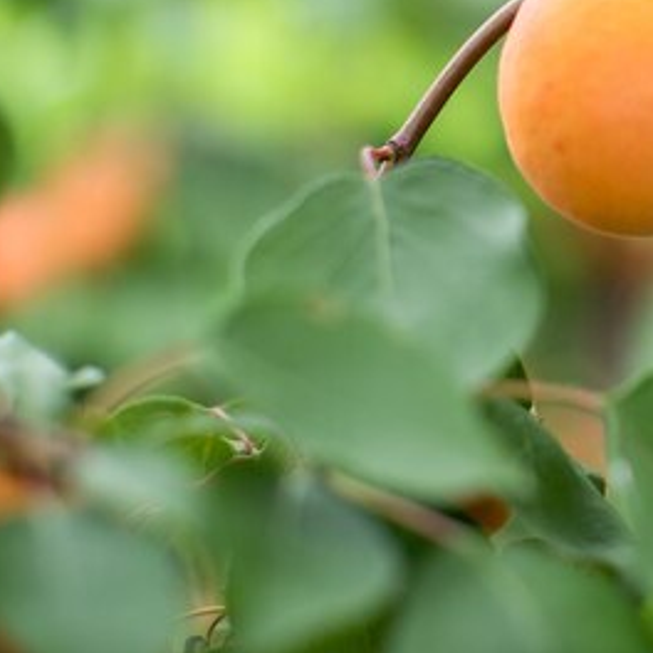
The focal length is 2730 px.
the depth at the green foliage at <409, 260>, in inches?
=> Approximately 18.0 in.
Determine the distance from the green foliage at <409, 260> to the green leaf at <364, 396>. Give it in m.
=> Approximately 0.047 m.
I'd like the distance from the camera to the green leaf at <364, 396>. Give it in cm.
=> Approximately 41.4 cm.
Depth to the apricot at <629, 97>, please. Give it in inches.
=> Approximately 18.6 in.
